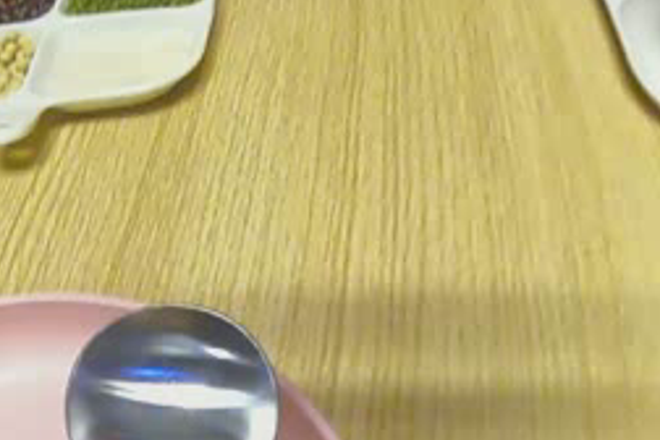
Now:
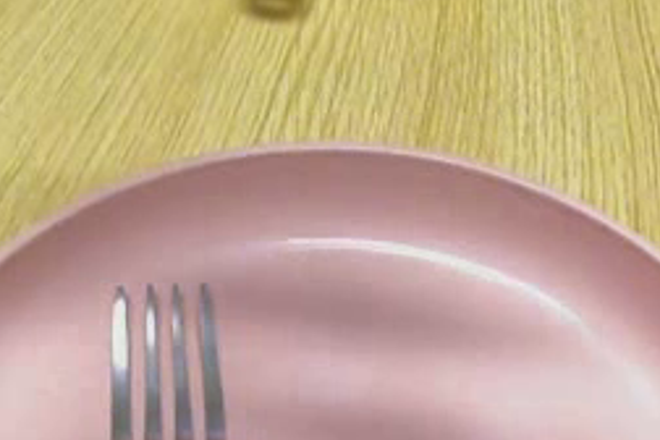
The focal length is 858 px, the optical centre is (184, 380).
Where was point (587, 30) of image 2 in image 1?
[295, 117]
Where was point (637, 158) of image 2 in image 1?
[313, 240]
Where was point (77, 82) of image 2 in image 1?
out of view
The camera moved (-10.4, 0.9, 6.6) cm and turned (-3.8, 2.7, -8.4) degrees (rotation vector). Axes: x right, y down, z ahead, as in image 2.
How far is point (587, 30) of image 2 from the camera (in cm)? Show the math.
In image 1: (295, 117)
Lens distortion: too large to triangulate
Depth ≈ 27.9 cm
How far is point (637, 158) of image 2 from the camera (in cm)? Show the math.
In image 1: (313, 240)
Lens distortion: too large to triangulate
Depth ≈ 24.1 cm
